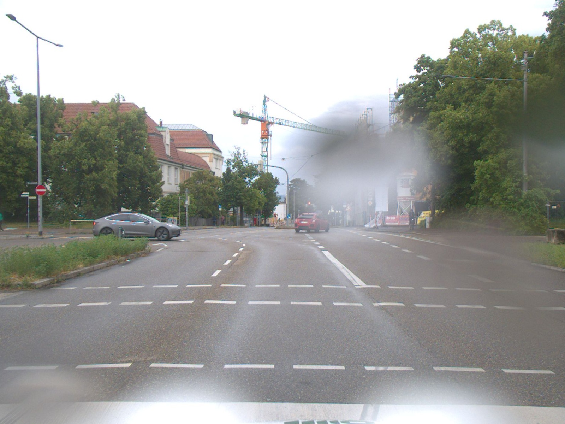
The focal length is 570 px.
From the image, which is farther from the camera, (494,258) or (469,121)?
(469,121)

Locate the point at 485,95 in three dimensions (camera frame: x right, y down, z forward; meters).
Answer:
(13.97, -7.64, 38.84)

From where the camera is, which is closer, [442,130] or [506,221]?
[506,221]

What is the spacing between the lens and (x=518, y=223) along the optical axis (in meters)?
34.9

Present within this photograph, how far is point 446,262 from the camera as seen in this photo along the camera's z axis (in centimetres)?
1787

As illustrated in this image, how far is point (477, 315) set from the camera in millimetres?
8619

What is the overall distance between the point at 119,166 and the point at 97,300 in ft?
175

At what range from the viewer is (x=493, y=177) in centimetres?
3650

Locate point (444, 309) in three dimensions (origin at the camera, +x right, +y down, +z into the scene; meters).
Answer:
(2.58, 1.48, 9.02)

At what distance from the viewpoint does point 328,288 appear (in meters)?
11.4

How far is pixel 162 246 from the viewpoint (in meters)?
25.7

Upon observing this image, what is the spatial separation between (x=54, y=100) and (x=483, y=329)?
62318 mm

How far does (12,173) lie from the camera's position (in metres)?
51.6

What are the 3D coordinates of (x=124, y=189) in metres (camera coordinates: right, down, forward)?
(-16.58, -2.26, 60.38)

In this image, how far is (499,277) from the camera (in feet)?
47.1

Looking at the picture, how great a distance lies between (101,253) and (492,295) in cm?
1092

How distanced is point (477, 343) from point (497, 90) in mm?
35045

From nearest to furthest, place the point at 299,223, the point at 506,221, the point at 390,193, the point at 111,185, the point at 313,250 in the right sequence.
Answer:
the point at 313,250
the point at 506,221
the point at 299,223
the point at 111,185
the point at 390,193

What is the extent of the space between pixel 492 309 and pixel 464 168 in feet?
110

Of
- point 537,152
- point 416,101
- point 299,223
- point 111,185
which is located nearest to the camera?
point 537,152

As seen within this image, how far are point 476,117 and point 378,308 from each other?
1317 inches

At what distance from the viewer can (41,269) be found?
12509mm
